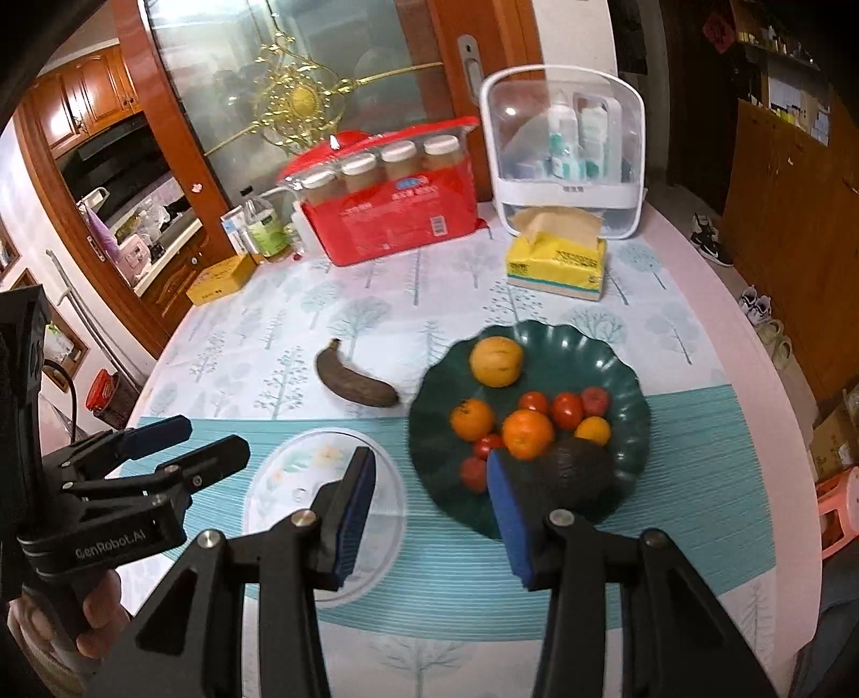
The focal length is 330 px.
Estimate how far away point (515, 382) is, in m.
0.337
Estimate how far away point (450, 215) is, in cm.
50.6
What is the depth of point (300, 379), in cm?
41.9
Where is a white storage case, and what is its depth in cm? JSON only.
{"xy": [564, 161], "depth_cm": 39.2}
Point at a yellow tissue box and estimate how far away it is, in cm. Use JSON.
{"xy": [556, 263], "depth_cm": 37.9}
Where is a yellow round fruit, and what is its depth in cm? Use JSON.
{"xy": [497, 360], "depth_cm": 30.9}
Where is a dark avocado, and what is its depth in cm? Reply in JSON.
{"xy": [580, 467], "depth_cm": 22.2}
